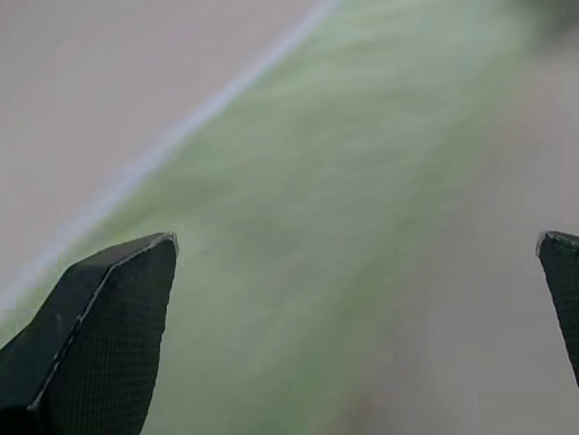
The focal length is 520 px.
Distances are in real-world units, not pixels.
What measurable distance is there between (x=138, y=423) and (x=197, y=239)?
4.50 inches

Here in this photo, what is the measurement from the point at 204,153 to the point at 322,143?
52mm

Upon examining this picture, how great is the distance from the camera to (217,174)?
21.3cm

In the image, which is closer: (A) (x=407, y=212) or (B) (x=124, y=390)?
(B) (x=124, y=390)

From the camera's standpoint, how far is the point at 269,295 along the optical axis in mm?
169

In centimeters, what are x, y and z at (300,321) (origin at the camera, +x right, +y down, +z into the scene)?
(0.3, 3.2, 16.2)

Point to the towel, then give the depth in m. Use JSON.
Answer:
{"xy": [349, 151], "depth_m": 0.204}

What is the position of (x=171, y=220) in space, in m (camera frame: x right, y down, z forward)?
(-0.045, 0.001, 0.201)

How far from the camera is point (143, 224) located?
204 millimetres

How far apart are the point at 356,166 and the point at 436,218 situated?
0.126ft

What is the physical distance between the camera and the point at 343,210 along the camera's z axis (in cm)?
18.6

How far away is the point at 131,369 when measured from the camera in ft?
0.26

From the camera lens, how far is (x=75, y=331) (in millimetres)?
64

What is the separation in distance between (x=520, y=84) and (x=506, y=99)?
1.1 centimetres

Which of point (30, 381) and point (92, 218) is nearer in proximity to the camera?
point (30, 381)

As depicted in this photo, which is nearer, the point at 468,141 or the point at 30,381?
the point at 30,381

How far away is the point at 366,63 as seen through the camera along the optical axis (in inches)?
9.50

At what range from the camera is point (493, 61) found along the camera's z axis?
223 millimetres
